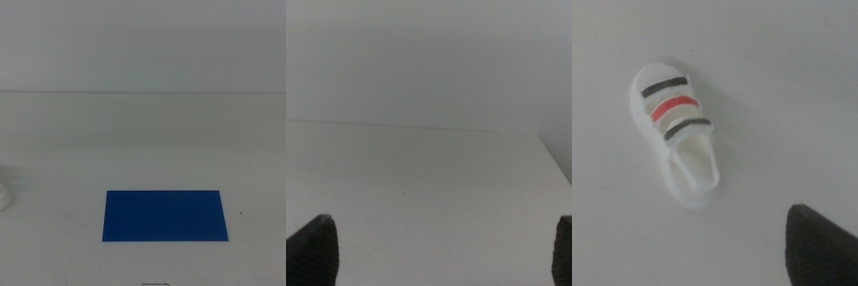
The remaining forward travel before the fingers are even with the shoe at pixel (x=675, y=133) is 16.2 cm.
